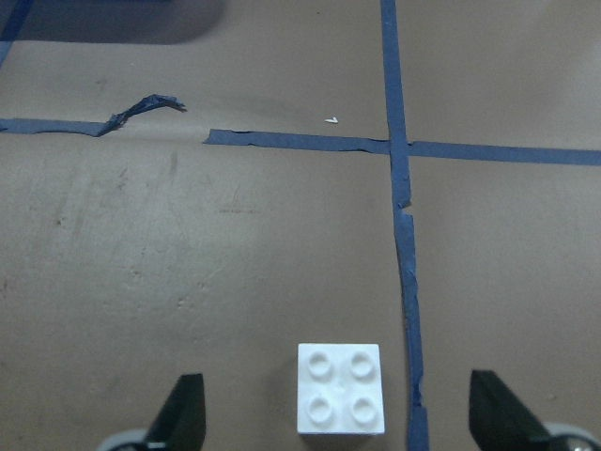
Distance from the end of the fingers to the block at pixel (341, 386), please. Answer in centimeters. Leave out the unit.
0.4
